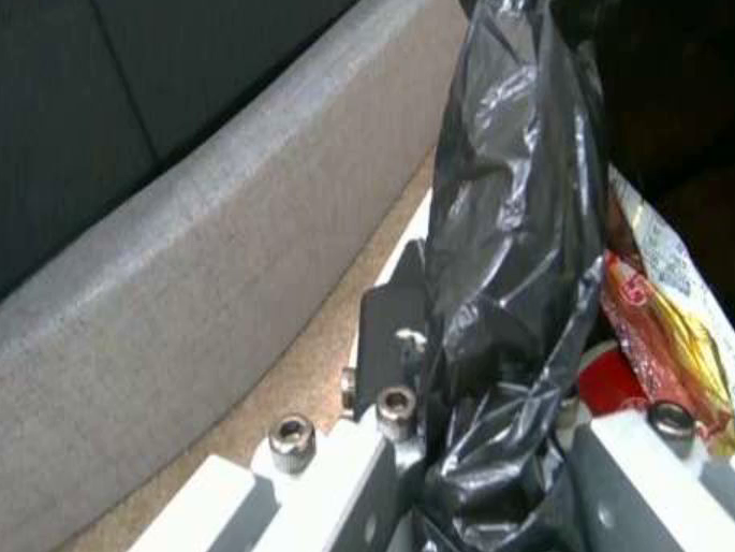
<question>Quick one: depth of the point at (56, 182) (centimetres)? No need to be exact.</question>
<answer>approx. 32 cm</answer>
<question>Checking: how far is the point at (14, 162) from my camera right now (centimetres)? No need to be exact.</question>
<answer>approx. 30 cm</answer>
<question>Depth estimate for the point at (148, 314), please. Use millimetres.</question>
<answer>approx. 370 mm</answer>
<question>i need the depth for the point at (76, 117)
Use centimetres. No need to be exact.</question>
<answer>approx. 31 cm</answer>
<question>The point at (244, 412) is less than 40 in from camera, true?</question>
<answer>yes</answer>
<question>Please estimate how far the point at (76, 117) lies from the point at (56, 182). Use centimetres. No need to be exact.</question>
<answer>approx. 3 cm</answer>
